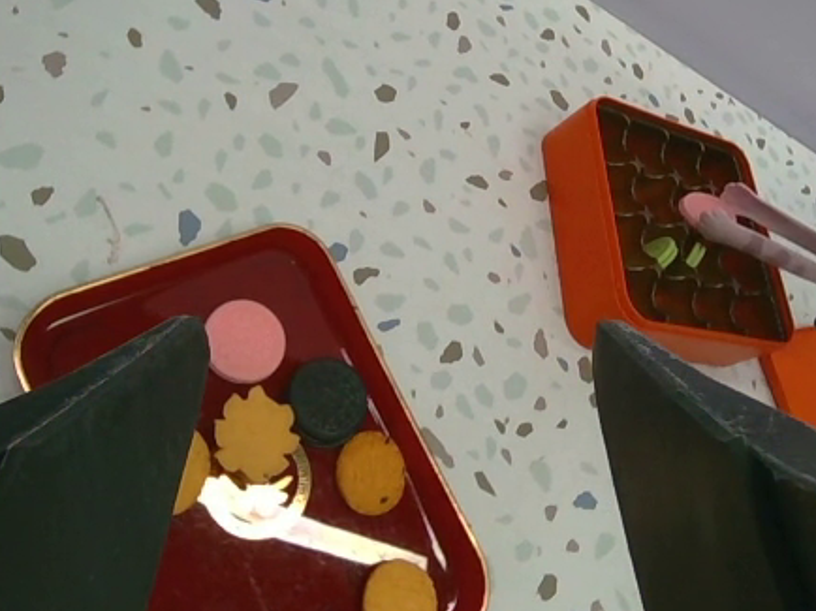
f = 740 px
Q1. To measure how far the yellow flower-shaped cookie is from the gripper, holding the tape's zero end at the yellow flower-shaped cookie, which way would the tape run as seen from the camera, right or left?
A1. Right.

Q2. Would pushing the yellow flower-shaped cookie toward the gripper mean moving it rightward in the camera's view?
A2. Yes.

